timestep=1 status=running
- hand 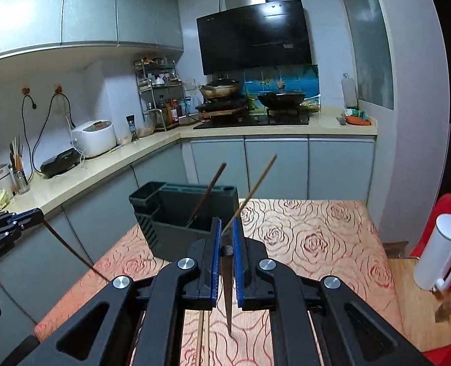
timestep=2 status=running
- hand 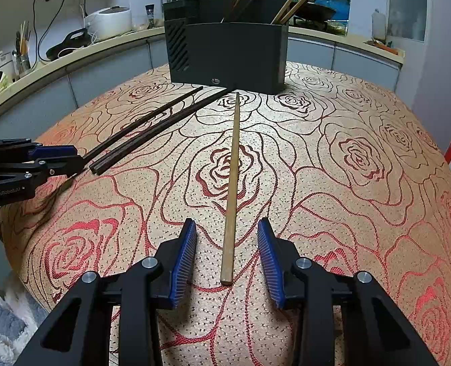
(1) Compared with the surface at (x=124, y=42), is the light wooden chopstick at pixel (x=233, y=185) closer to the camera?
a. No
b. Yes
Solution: b.
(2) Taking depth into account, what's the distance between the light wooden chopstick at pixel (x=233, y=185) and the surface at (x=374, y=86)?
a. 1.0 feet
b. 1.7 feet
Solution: b.
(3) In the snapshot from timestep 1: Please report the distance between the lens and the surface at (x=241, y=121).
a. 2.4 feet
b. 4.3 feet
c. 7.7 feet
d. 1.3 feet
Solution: b.
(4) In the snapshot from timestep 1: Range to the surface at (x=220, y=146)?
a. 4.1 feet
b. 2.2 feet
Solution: a.
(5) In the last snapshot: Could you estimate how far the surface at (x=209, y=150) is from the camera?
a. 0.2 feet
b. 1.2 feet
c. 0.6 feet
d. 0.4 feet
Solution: c.
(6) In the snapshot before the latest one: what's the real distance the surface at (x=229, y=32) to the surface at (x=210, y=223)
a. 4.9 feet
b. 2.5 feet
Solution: a.
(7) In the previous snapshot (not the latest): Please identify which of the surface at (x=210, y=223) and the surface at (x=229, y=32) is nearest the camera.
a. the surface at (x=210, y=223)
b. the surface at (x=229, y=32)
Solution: a.
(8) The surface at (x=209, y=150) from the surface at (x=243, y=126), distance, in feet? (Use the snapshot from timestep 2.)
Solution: 0.2 feet
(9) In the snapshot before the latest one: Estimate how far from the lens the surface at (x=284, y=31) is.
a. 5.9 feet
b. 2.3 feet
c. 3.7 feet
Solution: c.
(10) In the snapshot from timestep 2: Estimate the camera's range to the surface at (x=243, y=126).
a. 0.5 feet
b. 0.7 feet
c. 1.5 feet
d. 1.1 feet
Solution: b.
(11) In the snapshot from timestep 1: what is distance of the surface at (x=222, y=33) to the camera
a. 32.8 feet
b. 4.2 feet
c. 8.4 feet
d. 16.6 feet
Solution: b.
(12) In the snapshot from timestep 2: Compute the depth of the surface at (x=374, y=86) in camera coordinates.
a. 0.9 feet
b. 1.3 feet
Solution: b.
